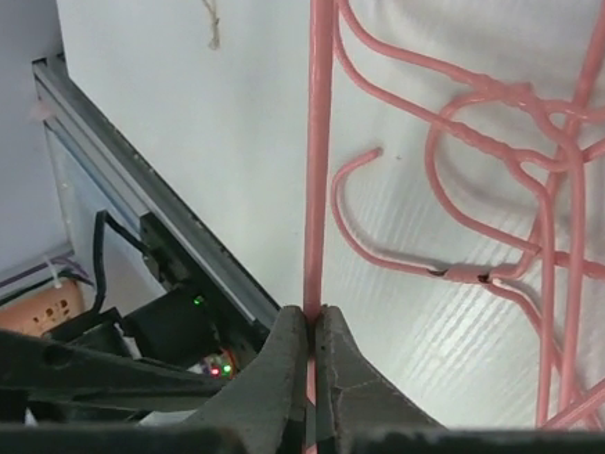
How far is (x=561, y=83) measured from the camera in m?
0.190

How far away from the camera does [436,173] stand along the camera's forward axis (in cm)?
24.8

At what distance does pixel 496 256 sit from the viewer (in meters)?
0.241

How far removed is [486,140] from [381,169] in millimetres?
63

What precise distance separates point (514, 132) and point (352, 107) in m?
0.082

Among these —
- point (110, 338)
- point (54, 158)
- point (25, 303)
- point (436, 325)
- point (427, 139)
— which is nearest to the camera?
point (427, 139)

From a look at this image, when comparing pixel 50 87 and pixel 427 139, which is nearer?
pixel 427 139

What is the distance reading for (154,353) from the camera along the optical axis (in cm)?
44.9

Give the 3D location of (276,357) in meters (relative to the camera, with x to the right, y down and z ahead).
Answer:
(-0.005, 0.023, 0.105)

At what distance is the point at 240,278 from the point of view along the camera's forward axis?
0.448m

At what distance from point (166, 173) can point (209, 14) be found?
0.164 m

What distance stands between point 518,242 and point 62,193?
0.611 metres

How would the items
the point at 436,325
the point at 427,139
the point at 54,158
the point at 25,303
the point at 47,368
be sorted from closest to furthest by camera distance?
the point at 47,368 → the point at 427,139 → the point at 436,325 → the point at 54,158 → the point at 25,303

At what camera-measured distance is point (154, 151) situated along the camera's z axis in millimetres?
466

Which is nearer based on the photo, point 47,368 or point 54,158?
point 47,368

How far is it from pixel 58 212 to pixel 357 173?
0.581 m

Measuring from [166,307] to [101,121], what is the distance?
0.205m

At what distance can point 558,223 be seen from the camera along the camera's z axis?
0.700 feet

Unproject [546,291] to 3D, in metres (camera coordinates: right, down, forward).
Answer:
(0.092, 0.024, 0.223)

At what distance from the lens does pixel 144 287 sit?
24.26 inches

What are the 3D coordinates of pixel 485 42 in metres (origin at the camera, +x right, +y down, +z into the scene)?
(0.063, -0.063, 0.206)

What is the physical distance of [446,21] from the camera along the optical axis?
8.46 inches

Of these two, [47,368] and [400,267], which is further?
[400,267]
